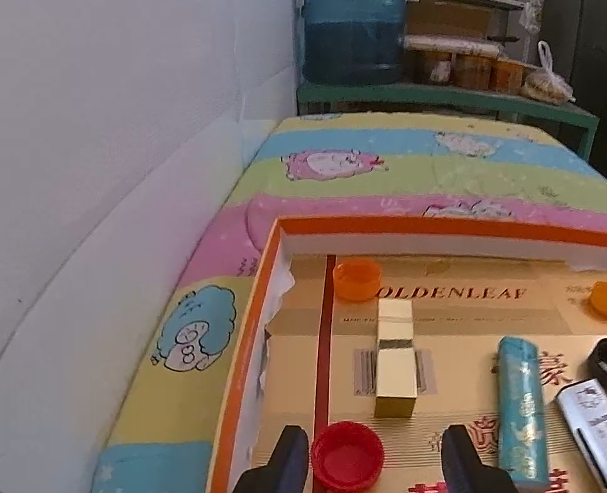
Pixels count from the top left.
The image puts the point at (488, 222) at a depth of 25 centimetres.
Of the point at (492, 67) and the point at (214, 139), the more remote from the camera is the point at (492, 67).
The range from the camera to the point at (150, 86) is 25 centimetres.
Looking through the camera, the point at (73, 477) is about 14 centimetres away.
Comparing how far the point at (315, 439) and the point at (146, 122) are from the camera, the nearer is the point at (315, 439).
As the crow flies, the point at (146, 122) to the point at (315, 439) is 23 centimetres.
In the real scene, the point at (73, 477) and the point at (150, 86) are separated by 25 centimetres, point to point.
